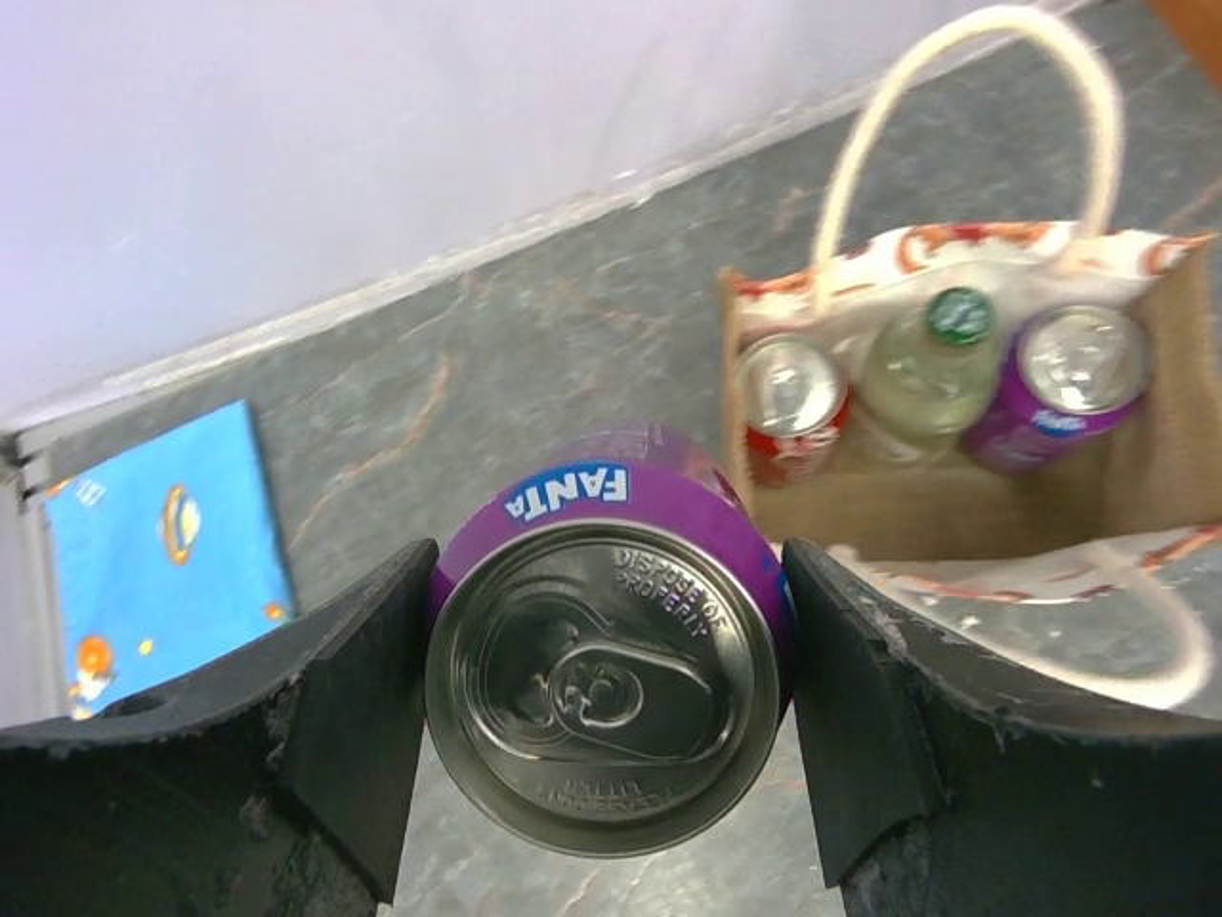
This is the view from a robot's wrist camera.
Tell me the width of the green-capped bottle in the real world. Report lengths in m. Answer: 0.073 m
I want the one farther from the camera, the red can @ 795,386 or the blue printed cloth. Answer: the blue printed cloth
